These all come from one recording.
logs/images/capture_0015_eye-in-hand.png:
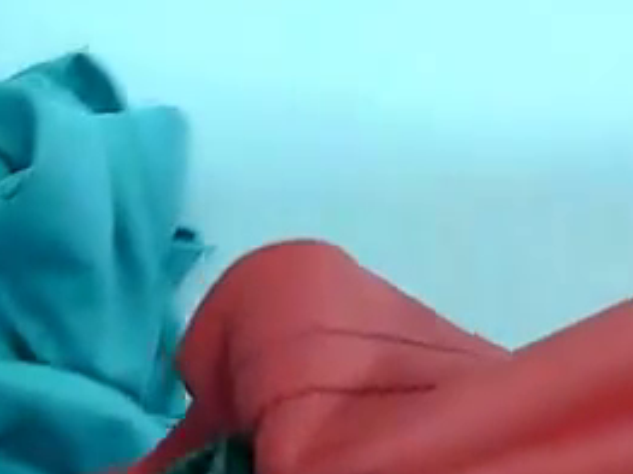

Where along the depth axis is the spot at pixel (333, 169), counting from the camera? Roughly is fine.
312 mm
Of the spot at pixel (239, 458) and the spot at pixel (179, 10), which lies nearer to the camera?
the spot at pixel (239, 458)
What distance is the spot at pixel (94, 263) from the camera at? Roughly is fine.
280 mm
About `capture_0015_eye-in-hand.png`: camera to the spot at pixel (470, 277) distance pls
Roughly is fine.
295 mm
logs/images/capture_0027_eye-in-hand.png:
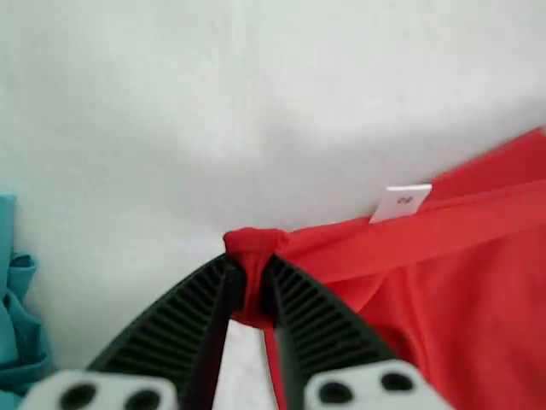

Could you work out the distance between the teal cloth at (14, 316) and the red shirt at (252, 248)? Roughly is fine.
130 mm
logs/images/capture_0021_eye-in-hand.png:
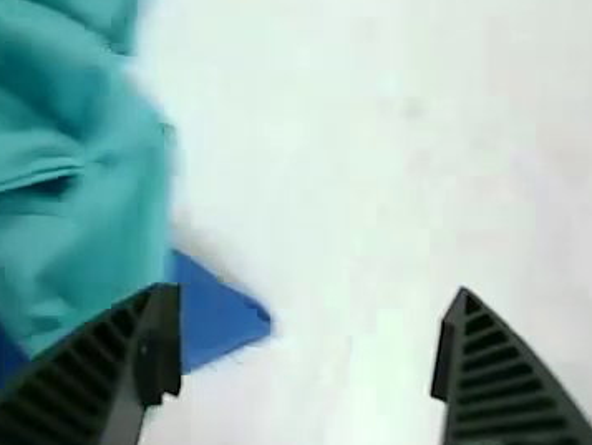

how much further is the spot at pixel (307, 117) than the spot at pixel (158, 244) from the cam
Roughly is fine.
38 mm
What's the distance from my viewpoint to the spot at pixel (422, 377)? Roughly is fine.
261 mm
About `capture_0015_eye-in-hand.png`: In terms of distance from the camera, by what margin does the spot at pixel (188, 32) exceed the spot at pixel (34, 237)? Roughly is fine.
58 mm
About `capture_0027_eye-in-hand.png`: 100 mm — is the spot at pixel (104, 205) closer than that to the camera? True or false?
false
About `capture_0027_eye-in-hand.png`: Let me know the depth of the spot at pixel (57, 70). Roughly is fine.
179 mm
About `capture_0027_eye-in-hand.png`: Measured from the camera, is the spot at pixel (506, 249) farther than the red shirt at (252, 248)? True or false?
true
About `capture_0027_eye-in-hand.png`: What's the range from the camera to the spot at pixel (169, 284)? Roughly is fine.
187 mm
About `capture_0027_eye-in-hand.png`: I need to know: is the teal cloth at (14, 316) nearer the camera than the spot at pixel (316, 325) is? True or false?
false
